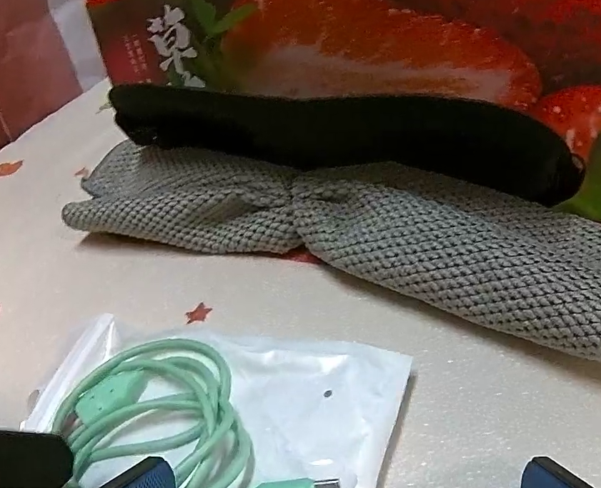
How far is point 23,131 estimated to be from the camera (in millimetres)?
535

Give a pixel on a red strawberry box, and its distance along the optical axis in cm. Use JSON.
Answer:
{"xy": [409, 21], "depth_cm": 21.7}

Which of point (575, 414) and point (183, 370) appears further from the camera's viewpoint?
point (183, 370)

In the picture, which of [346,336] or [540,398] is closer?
[540,398]

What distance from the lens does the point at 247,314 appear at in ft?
0.737

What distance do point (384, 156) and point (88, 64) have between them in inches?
19.86

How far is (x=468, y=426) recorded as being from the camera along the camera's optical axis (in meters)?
0.162

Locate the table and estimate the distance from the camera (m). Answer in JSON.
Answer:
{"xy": [516, 414], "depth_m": 0.162}

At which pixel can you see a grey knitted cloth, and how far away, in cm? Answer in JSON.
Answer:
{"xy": [373, 256], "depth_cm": 21.2}

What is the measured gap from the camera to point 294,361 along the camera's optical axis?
0.643 feet

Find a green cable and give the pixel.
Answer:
(229, 435)

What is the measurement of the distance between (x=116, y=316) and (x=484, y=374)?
0.167 meters

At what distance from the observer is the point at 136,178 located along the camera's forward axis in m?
0.294

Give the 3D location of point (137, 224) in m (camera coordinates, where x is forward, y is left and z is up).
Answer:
(0.271, 0.086, 0.012)

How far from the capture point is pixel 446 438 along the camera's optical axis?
16.0 cm

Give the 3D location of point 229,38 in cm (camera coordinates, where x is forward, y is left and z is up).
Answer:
(26.3, 3.8, 10.9)

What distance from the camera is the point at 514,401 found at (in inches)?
6.53

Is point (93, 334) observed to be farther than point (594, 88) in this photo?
Yes

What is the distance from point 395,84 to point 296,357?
0.437 ft

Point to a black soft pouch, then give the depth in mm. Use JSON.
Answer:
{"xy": [344, 135], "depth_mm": 233}

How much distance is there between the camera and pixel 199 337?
0.706 feet

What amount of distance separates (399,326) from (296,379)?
0.046 metres
